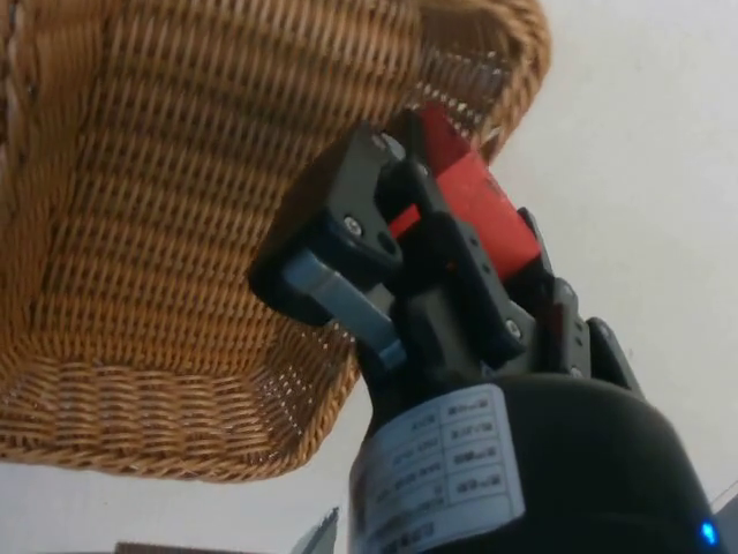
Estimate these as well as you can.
The point at [612, 46] sits 14 in from the camera.
Between the point at [240, 179] and the white cloth near [647, 150], the one more in the foreground is the point at [240, 179].
In camera coordinates, the basket near [138, 439] has a depth of 15 in.
